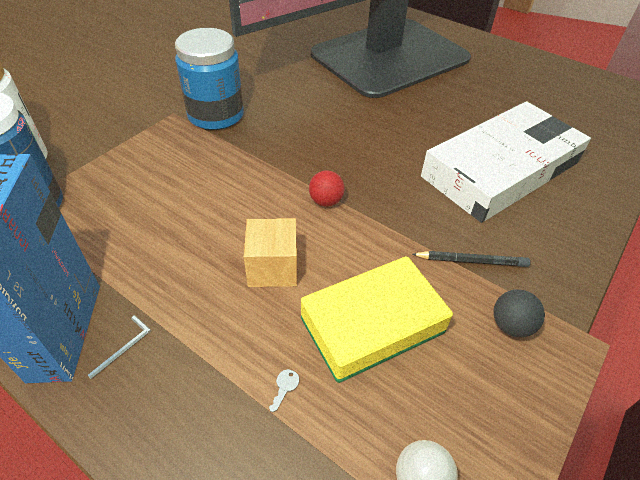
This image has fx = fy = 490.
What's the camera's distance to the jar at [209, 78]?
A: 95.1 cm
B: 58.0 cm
B

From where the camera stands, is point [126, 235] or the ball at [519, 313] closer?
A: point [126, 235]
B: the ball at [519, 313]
B

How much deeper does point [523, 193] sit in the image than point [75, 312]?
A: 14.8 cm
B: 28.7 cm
A

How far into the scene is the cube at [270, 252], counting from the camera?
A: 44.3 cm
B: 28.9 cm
A

